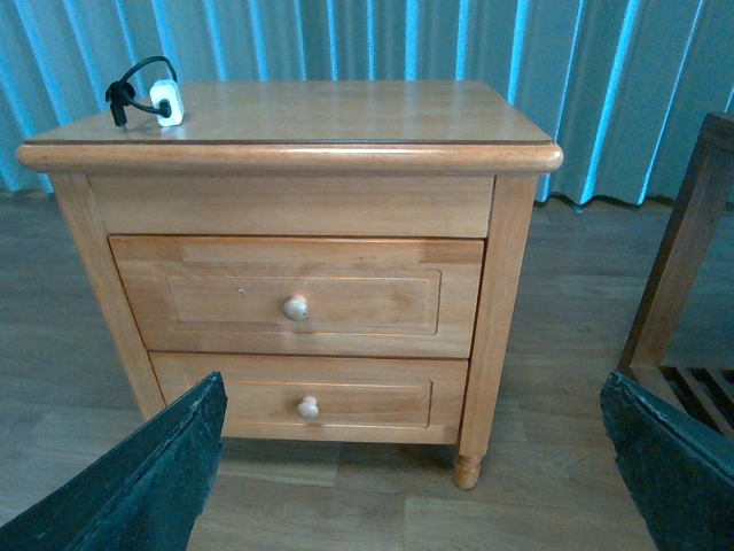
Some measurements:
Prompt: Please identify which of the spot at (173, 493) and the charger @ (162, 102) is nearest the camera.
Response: Closer: the spot at (173, 493)

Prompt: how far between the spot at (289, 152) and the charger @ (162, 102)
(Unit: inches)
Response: Roughly 5.7 inches.

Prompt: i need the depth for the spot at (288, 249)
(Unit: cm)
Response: Depth: 44.6 centimetres.

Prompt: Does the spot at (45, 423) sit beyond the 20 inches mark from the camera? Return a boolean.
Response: True

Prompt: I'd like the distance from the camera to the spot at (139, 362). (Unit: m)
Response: Roughly 0.535 metres.

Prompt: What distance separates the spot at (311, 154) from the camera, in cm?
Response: Close to 38.7 centimetres.

